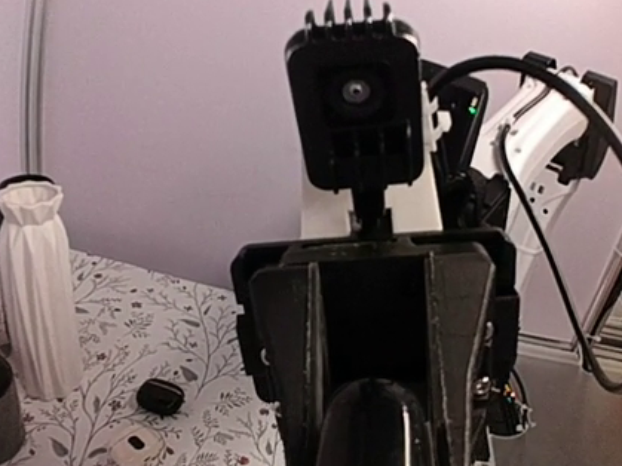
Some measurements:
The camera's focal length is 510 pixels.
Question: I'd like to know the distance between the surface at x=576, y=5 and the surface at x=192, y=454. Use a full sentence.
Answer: The actual distance between the surface at x=576, y=5 and the surface at x=192, y=454 is close to 0.75 m.

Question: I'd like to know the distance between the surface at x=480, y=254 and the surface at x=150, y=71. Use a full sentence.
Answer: The actual distance between the surface at x=480, y=254 and the surface at x=150, y=71 is close to 0.72 m.

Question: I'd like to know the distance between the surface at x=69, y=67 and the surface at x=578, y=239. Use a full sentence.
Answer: The actual distance between the surface at x=69, y=67 and the surface at x=578, y=239 is close to 0.89 m.

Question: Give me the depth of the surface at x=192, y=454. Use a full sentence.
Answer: From the viewpoint of this photo, the surface at x=192, y=454 is 0.50 m away.

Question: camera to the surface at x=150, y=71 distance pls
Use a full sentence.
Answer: Relative to the camera, the surface at x=150, y=71 sits at a depth of 0.75 m.

